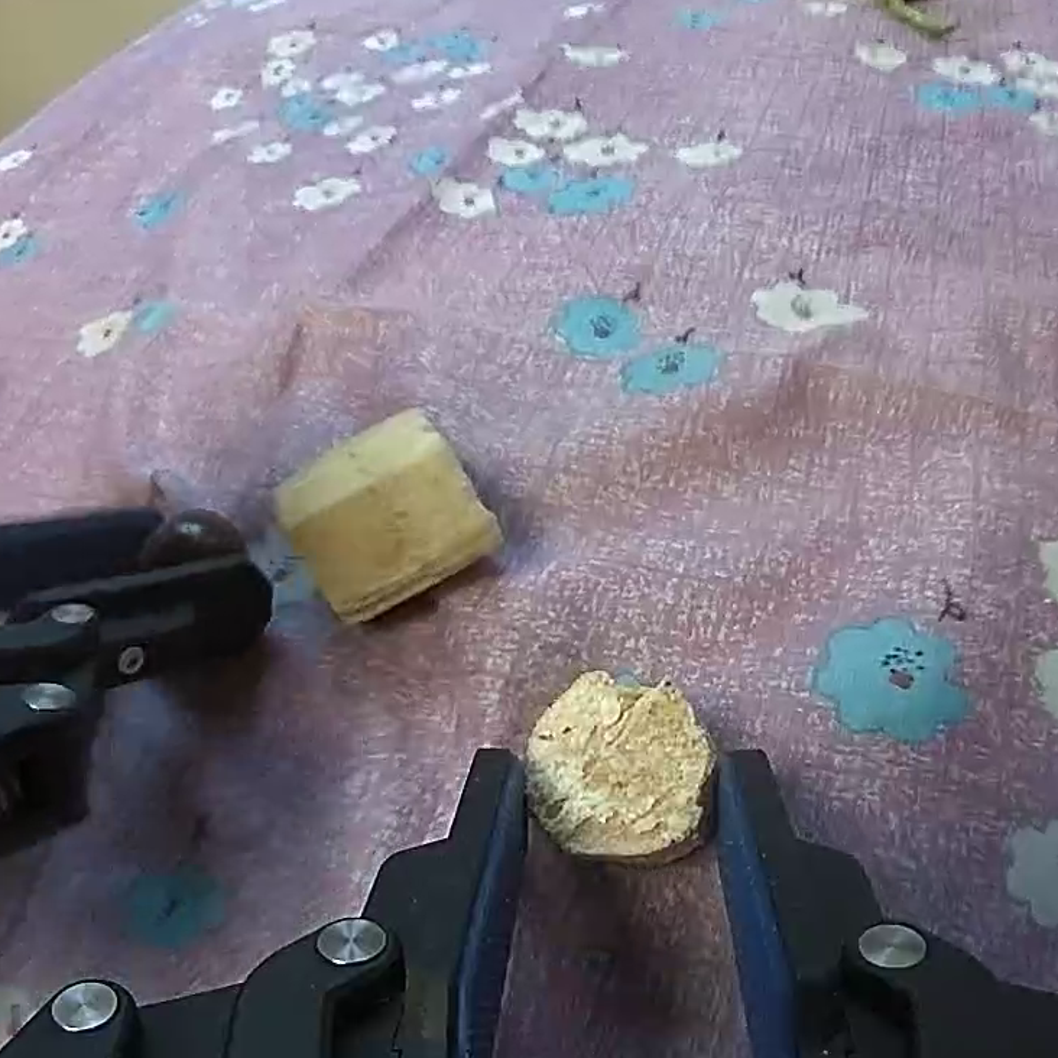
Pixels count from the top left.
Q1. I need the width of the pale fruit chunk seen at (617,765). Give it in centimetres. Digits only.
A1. 2.6

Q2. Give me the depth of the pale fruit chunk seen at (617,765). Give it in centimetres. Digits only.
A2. 12.0

